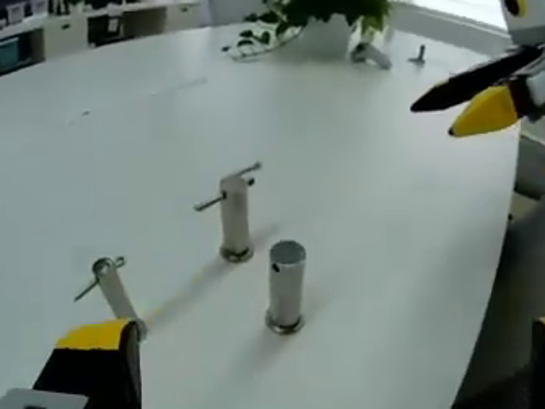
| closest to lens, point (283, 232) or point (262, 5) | point (283, 232) |
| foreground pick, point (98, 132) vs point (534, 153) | point (98, 132) |
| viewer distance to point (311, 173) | 38 centimetres |
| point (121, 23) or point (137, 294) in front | point (137, 294) |
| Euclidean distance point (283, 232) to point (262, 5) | 147 centimetres |
